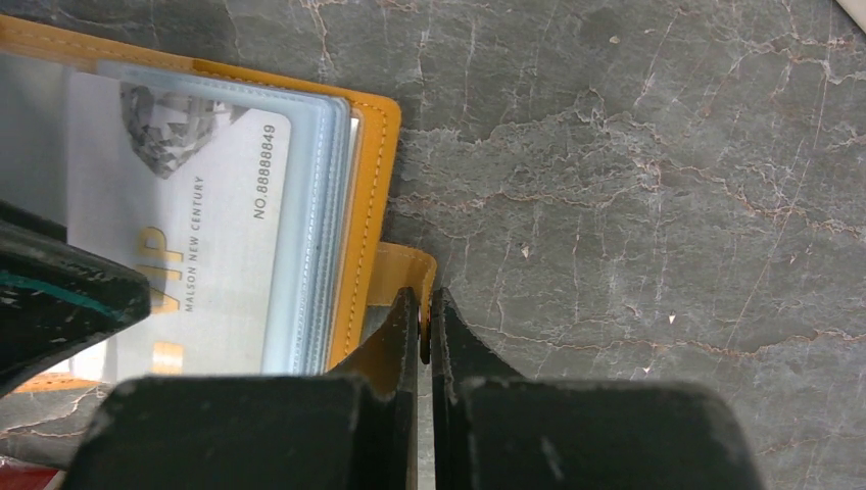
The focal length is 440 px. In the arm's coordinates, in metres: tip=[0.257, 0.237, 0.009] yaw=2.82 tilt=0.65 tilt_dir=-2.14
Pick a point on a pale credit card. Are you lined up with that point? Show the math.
Pale credit card: at (179, 155)
Spot straight below the gripper: (423, 290)
Offset right in the picture ≈ -0.067 m
Offset up in the picture ≈ 0.048 m
Picture right, in the arm's axes = (cos(yaw), sin(yaw)) = (cos(2.82), sin(2.82)) = (-0.949, 0.316)
Picture up, in the arm's axes = (-sin(yaw), cos(yaw)) = (-0.316, -0.949)
Move = offset right × picture right + offset up × picture up = -0.067 × (-0.949, 0.316) + 0.048 × (-0.316, -0.949) = (0.048, -0.067) m
Target = tip + move = (0.257, 0.237) + (0.048, -0.067) = (0.305, 0.170) m
Length of the move = √(0.048² + (-0.067)²) = 0.082 m
Lined up (within 0.02 m)? 0.082 ≥ 0.02, so no
